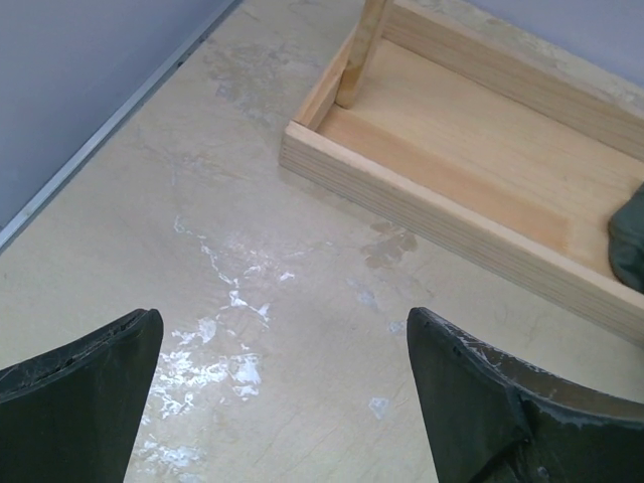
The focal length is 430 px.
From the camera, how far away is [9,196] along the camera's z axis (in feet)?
1.258

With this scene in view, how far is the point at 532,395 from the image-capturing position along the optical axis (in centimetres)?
7.5

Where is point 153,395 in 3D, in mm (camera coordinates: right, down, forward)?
(-130, 119, 326)

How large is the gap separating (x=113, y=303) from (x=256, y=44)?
0.323 meters

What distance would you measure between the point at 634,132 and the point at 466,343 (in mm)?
511

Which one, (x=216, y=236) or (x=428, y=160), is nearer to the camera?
(x=216, y=236)

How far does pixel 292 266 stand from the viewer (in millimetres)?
387

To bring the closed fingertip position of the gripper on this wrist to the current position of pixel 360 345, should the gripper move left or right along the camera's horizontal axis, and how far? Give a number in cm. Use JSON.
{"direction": "right", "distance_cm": 4.6}

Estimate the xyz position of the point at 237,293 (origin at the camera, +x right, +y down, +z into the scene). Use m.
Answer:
(-0.073, 0.045, 0.369)

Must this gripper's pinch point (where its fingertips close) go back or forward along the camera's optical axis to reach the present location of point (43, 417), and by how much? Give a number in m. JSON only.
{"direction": "back", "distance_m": 0.069}

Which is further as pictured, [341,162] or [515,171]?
[515,171]

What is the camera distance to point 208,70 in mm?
462

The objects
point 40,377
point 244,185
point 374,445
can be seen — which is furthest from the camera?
point 244,185

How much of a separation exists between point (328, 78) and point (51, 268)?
0.986 feet

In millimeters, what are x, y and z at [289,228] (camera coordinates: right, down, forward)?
(-31, -12, 402)

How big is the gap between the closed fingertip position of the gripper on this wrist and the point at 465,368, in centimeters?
6.8

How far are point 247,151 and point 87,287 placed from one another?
0.192 metres

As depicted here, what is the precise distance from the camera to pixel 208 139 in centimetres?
42.7

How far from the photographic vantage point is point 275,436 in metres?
0.329

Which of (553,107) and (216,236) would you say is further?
(553,107)

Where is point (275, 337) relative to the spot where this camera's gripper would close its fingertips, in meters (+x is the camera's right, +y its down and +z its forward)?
(-0.026, 0.054, 0.212)

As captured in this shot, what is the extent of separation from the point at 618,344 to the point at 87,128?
0.562m

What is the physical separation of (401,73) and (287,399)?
375 millimetres

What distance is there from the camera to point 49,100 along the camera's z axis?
1.240ft

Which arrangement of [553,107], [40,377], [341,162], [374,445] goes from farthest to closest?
[553,107], [341,162], [374,445], [40,377]

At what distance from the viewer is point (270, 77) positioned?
472mm

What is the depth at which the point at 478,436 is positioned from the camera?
91 mm
